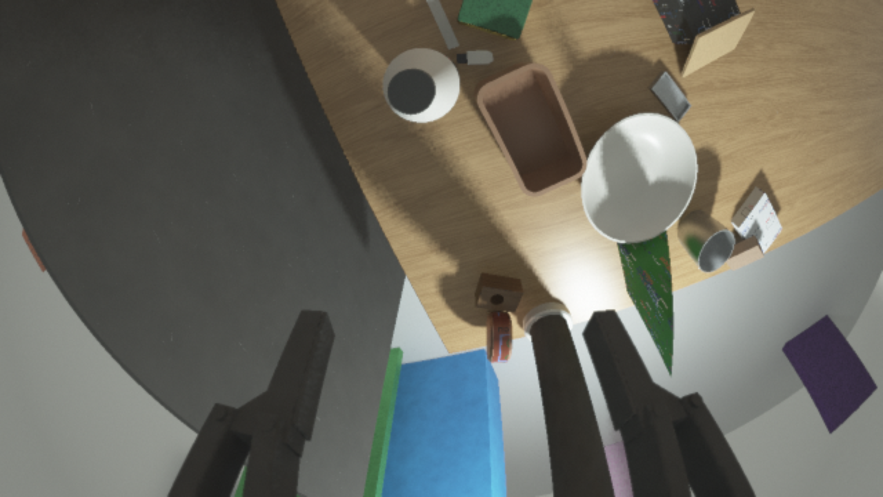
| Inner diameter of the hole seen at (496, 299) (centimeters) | 2.2 |
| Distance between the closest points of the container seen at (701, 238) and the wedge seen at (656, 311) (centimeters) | 2.1 |
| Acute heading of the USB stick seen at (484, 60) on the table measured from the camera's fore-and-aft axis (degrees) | 81 |
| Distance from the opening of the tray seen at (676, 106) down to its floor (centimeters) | 0.8 |
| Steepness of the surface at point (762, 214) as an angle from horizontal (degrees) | 0 |
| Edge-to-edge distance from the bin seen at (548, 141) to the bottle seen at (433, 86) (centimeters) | 2.1 |
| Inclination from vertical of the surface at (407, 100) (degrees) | 90 |
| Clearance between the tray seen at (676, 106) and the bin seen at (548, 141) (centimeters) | 13.7 |
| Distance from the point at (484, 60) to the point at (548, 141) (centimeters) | 12.9 |
